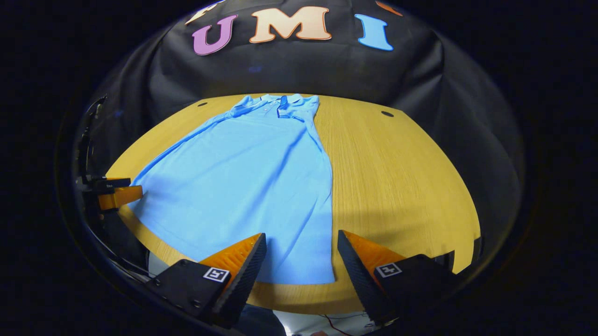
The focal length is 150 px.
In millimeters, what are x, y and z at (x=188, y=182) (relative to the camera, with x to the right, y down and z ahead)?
(-190, 20, 206)

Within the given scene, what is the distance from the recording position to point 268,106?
445mm

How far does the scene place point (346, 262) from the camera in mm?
105

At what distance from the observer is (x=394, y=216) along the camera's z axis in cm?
17.0

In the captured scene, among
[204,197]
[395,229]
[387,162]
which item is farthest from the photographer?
[387,162]

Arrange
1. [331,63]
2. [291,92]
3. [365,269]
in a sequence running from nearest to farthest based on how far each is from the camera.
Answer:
[365,269], [331,63], [291,92]

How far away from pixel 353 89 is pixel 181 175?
2.394ft

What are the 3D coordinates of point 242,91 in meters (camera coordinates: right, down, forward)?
(-0.288, -0.457, 0.613)

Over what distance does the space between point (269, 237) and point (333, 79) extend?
69.3cm

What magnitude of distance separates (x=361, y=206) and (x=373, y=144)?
0.599 feet

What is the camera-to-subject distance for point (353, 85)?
1.786 ft

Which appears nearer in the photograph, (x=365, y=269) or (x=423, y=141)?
(x=365, y=269)

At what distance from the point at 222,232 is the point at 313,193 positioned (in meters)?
0.13

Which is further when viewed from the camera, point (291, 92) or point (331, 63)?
point (291, 92)

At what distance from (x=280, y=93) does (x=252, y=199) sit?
63.1cm

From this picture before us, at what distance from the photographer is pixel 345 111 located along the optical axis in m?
0.45

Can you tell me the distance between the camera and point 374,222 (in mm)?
166

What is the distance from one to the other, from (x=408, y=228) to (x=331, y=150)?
203mm

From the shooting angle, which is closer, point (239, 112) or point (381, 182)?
point (381, 182)

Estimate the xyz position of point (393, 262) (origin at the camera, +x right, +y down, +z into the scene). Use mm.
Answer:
(61, 67, 65)

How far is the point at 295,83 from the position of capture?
22.40 inches

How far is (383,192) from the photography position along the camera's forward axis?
203mm

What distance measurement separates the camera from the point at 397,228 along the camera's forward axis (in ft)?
0.51
